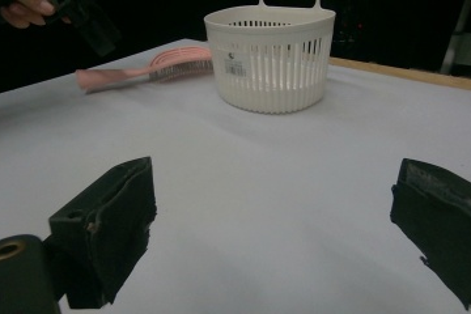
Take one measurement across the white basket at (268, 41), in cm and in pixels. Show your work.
Physical span ≈ 13.7 cm
Edges: (212, 56), (329, 56)
Span in pixels = 329 − 212 = 117 px
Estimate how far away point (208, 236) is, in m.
0.20
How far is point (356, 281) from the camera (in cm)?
16.9
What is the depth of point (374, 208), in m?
0.21
